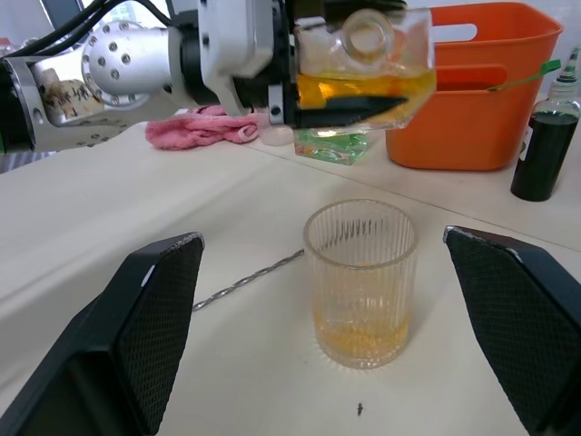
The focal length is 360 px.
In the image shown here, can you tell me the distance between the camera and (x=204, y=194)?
44.1 centimetres

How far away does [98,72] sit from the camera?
8.47 inches

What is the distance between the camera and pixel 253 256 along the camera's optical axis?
336 millimetres

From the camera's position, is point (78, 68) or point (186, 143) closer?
point (78, 68)

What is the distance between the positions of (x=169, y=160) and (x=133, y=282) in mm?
510

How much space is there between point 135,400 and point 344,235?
0.614ft

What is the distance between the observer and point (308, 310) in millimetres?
278

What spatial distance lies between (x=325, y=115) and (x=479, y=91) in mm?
230

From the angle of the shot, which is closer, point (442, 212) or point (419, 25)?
point (419, 25)

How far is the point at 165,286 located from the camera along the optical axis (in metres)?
0.07

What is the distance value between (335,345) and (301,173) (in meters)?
0.28

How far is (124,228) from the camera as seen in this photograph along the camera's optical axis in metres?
0.40

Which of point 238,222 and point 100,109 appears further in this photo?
point 238,222

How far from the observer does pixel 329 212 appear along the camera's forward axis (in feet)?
0.74

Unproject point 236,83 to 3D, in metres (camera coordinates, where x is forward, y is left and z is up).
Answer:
(0.203, 0.031, 0.076)

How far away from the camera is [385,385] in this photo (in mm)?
223

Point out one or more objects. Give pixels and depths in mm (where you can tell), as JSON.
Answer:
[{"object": "ribbed glass", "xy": [362, 282]}, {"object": "square bottle", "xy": [363, 68], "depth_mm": 195}, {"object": "small dark bottle", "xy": [544, 154], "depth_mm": 331}]

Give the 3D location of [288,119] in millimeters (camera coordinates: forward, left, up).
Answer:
(209, 1, 56)
